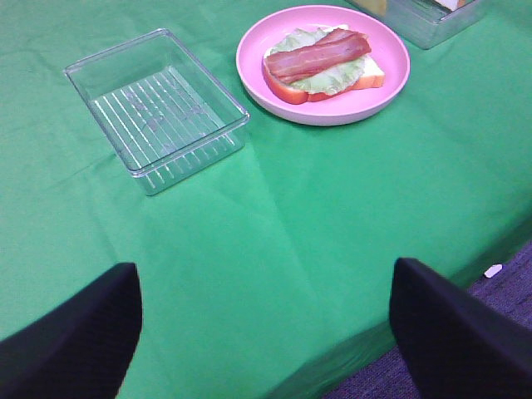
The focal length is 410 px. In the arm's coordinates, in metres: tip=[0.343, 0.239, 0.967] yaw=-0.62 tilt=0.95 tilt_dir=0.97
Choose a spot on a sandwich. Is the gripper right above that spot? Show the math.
Sandwich: pixel (317, 66)
Spot straight below the gripper: (264, 393)
Offset right in the image ≈ 0.064 m
Offset up in the image ≈ 0.348 m
Image right, in the arm's axes = (cos(yaw), sin(yaw)) = (cos(-0.62), sin(-0.62)) = (0.814, -0.581)
Image up, in the arm's axes = (-sin(yaw), cos(yaw)) = (0.581, 0.814)
Move = offset right × image right + offset up × image up = 0.064 × (0.814, -0.581) + 0.348 × (0.581, 0.814) = (0.254, 0.246) m
New position = tip + move = (0.343, 0.239) + (0.254, 0.246) = (0.597, 0.485) m
Distance to move = √(0.254² + 0.246²) = 0.354 m
Lined up (within 0.02 m)? 0.354 ≥ 0.02, so no
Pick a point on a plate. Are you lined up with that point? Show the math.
Plate: pixel (350, 107)
Spot straight below the gripper: (264, 393)
Offset right in the image ≈ 0.102 m
Offset up in the image ≈ 0.304 m
Image right, in the arm's axes = (cos(yaw), sin(yaw)) = (cos(-0.62), sin(-0.62)) = (0.814, -0.581)
Image up, in the arm's axes = (-sin(yaw), cos(yaw)) = (0.581, 0.814)
Move = offset right × image right + offset up × image up = 0.102 × (0.814, -0.581) + 0.304 × (0.581, 0.814) = (0.260, 0.188) m
New position = tip + move = (0.343, 0.239) + (0.260, 0.188) = (0.603, 0.427) m
Distance to move = √(0.260² + 0.188²) = 0.321 m
Lined up (within 0.02 m)? 0.321 ≥ 0.02, so no
